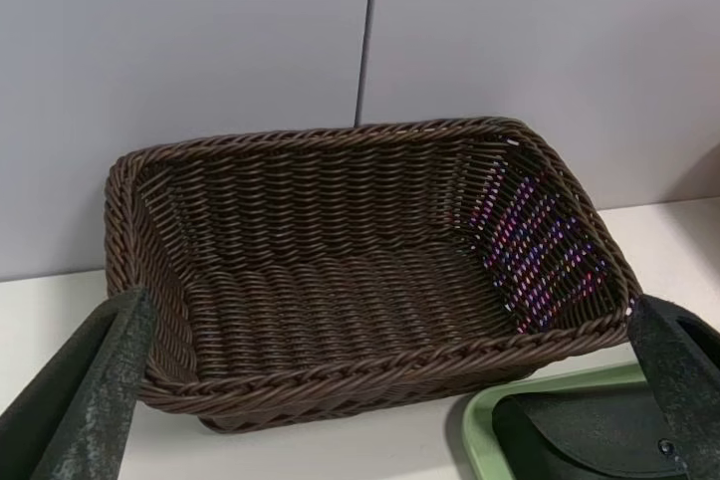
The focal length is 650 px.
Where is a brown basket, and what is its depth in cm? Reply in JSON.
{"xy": [377, 263], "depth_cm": 49.5}
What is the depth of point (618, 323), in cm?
35.9
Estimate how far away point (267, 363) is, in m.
0.429
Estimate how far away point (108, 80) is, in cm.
37.6
